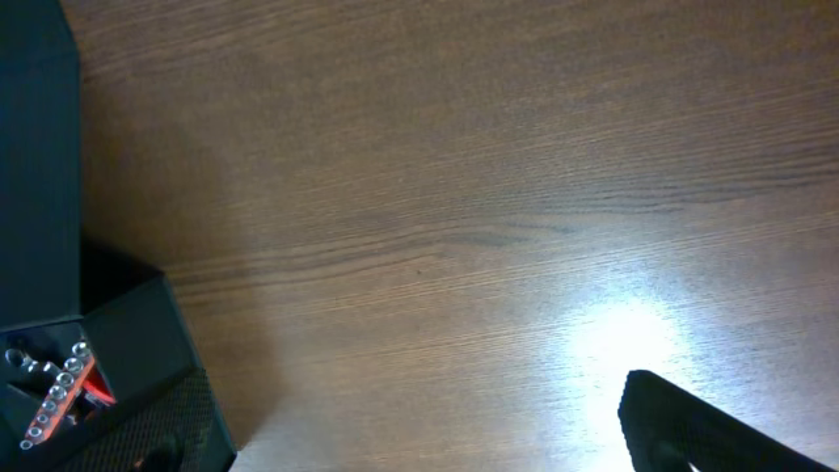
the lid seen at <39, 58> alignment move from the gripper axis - left: 25.9 cm / up: 6.1 cm
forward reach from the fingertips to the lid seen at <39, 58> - 24.0 cm
